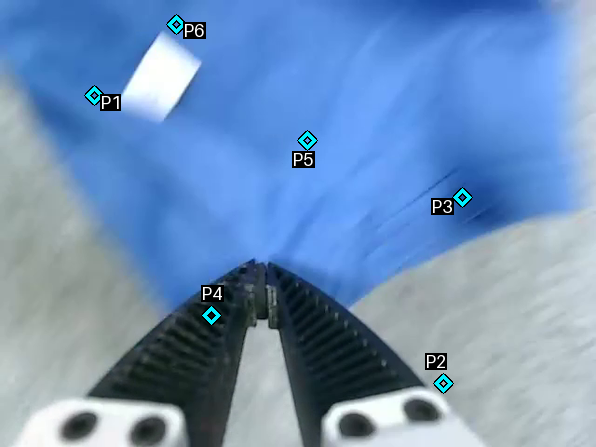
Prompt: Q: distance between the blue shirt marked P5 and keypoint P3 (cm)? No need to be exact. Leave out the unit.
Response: 6

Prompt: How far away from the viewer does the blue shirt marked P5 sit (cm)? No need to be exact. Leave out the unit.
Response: 16

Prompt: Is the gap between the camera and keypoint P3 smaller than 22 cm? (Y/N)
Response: Y

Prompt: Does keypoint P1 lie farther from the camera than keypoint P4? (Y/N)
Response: Y

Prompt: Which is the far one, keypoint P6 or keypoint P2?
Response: keypoint P2

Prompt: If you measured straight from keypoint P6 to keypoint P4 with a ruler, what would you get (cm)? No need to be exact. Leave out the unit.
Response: 10

